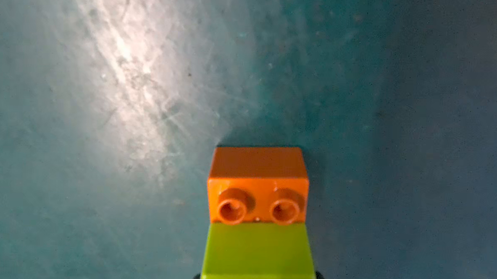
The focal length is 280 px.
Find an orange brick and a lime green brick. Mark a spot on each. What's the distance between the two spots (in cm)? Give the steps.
Orange brick: pixel (258, 178), depth ≈ 8.5 cm
Lime green brick: pixel (258, 274), depth ≈ 7.5 cm
Offset in the image plane ≈ 2.3 cm
Depth offset = 8.5 - 7.5 = 1.0 cm
Total distance = √(offset in the image plane² + depth offset²) = √(2.3² + 1.0²) = 2.5 cm
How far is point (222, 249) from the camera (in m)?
0.082
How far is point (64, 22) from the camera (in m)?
0.087
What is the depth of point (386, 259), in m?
0.128
